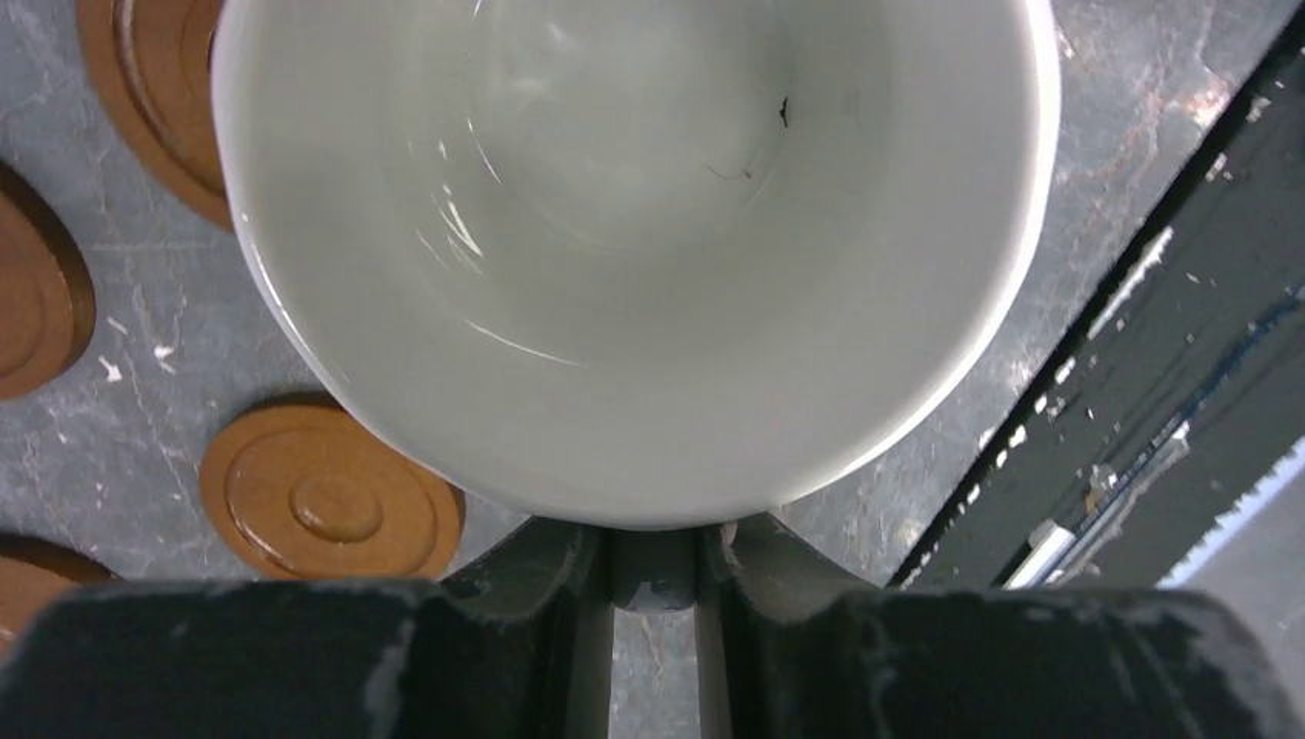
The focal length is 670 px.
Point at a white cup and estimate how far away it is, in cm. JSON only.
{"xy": [545, 273], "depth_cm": 13.0}
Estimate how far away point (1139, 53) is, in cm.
20.9
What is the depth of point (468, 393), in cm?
9.9
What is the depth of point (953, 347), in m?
0.084
